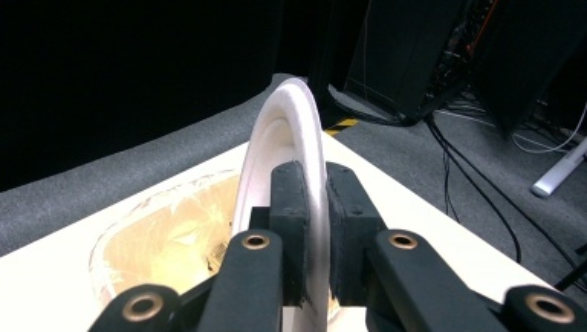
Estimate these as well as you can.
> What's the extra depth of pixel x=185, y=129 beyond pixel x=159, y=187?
roughly 99.9 cm
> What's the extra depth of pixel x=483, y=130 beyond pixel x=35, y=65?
roughly 93.9 cm
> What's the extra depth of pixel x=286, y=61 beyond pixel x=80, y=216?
roughly 54.4 cm
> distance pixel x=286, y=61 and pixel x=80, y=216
roughly 116.4 cm
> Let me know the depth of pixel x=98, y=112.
roughly 107.2 cm
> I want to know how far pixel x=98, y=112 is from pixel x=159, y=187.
roughly 77.3 cm
